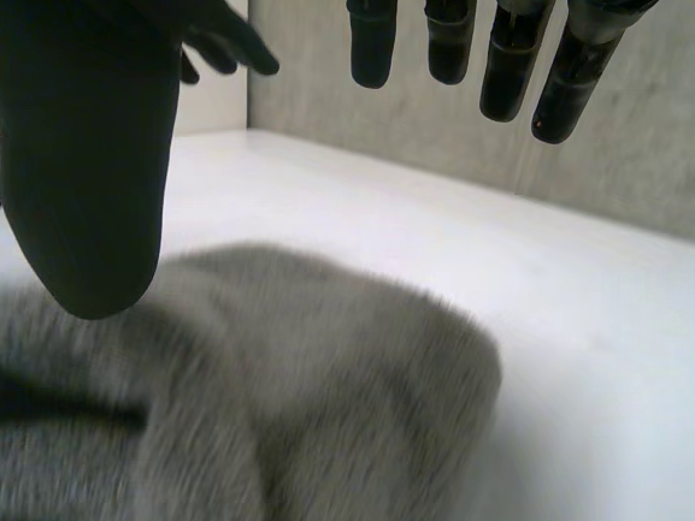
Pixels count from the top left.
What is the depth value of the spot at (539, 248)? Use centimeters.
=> 50.3
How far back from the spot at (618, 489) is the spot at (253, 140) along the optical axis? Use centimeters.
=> 65.6
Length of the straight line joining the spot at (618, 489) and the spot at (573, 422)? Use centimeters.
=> 4.4
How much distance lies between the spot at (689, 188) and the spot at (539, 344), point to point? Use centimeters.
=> 37.6
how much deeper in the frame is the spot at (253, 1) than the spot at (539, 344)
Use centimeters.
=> 55.6
